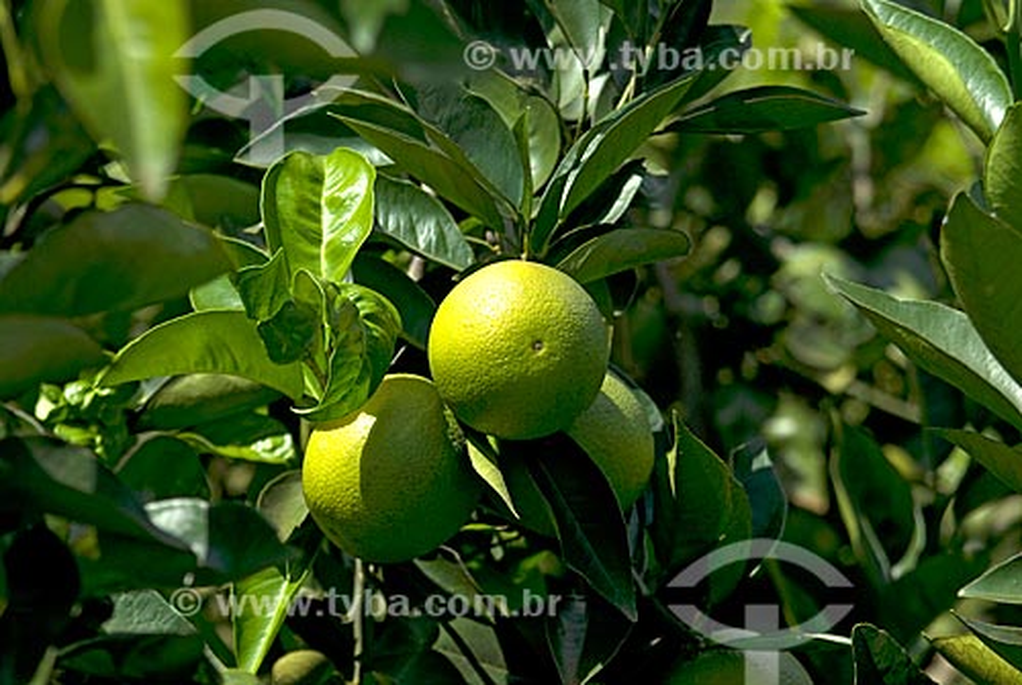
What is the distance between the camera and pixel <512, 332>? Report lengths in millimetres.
approximately 924 mm
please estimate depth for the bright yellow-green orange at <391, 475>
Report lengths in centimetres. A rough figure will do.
approximately 95 cm
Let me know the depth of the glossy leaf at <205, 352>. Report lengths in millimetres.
approximately 950 mm
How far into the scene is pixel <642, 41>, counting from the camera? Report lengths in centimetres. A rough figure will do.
approximately 109 cm
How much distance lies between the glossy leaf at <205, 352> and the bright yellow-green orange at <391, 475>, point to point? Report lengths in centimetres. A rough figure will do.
approximately 9 cm
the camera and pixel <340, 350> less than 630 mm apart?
no
